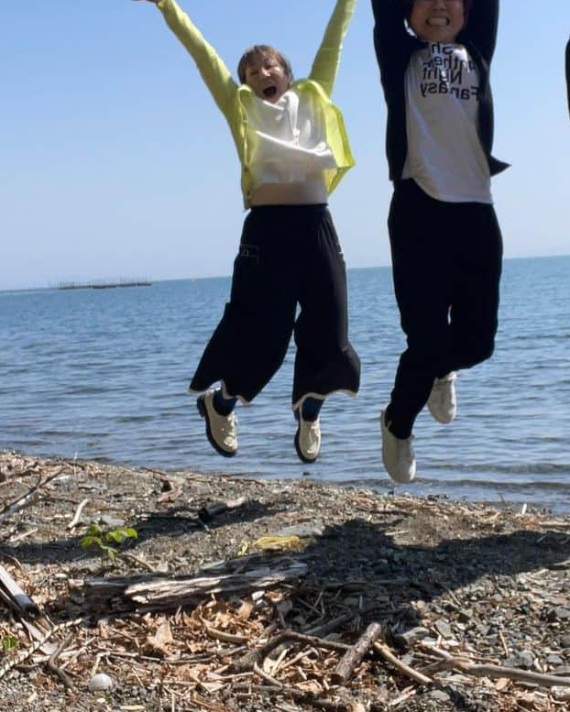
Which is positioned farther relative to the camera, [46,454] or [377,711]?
[46,454]

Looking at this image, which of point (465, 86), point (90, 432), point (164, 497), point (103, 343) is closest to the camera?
point (465, 86)

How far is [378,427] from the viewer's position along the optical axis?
12179 millimetres

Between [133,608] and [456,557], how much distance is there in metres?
1.49

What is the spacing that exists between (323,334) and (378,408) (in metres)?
8.45

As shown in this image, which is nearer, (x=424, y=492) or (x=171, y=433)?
(x=424, y=492)

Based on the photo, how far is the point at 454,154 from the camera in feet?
15.5

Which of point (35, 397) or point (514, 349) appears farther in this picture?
point (514, 349)

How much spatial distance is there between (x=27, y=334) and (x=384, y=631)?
144 feet

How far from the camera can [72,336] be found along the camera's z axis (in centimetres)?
4070

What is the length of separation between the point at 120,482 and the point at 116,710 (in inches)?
140

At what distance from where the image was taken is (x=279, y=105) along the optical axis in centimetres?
536

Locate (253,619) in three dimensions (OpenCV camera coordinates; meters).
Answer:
(-0.12, 1.05, 3.93)

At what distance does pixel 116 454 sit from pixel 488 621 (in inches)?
311

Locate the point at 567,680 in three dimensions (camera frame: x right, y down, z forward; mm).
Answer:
(932, 1063, 3213)

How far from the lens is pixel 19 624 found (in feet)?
12.9

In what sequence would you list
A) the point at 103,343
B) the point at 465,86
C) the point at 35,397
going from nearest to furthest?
1. the point at 465,86
2. the point at 35,397
3. the point at 103,343

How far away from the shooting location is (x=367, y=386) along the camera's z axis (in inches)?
675

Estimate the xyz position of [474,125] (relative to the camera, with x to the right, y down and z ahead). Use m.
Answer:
(0.96, -1.16, 4.74)

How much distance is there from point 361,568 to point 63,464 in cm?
381

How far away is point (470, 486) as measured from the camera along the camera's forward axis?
872cm

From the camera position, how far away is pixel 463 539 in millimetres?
4832

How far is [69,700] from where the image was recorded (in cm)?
331
